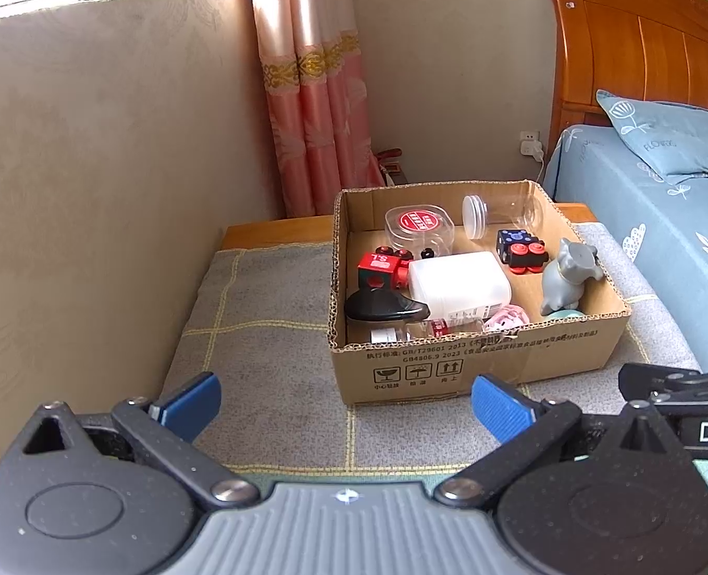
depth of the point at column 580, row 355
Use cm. 29
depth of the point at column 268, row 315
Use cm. 40
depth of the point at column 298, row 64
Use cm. 64
